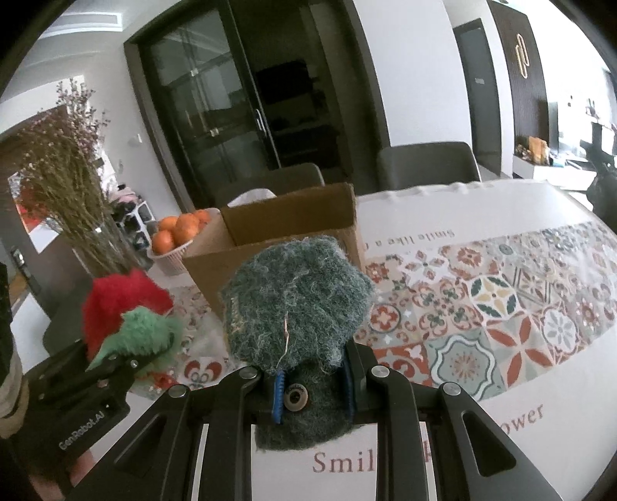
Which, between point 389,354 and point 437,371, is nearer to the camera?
point 437,371

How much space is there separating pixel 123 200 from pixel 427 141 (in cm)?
223.9

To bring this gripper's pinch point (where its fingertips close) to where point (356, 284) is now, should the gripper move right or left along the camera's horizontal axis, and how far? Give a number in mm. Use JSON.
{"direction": "right", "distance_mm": 19}

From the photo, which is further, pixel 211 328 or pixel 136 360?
pixel 211 328

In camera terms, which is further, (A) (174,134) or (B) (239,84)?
(A) (174,134)

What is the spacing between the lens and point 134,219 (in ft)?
4.803

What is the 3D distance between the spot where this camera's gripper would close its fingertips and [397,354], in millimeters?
196

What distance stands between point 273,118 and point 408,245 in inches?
55.86

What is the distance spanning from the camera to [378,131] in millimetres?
1273

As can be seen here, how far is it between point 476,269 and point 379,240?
20.7 cm

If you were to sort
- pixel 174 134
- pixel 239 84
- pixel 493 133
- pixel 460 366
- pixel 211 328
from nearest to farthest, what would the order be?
pixel 460 366
pixel 211 328
pixel 239 84
pixel 174 134
pixel 493 133

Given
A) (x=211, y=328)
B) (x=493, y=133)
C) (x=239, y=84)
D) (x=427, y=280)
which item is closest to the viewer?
(x=427, y=280)

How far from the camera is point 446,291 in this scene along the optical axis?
32.6 centimetres

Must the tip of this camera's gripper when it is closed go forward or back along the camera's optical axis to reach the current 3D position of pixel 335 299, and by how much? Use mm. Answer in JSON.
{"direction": "back", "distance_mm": 31}

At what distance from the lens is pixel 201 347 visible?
0.363m

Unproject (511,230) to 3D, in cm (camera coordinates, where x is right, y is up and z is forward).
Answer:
(43.8, 7.7, 38.3)

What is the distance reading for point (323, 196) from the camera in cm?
36.5

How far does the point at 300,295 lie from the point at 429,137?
1.573 metres

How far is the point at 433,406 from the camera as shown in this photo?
0.204 feet

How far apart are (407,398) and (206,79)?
184.1 cm

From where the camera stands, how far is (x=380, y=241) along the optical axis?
18.44 inches

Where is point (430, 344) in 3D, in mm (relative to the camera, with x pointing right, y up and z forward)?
(153, -103, 269)

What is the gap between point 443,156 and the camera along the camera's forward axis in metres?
0.642

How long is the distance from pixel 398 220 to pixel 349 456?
476mm

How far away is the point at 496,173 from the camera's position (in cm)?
218.8

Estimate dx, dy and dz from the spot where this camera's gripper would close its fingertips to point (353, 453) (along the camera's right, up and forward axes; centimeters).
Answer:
(4.2, -16.2, 6.1)

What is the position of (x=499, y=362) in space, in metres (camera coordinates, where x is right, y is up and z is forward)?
(0.235, -0.122, 0.210)
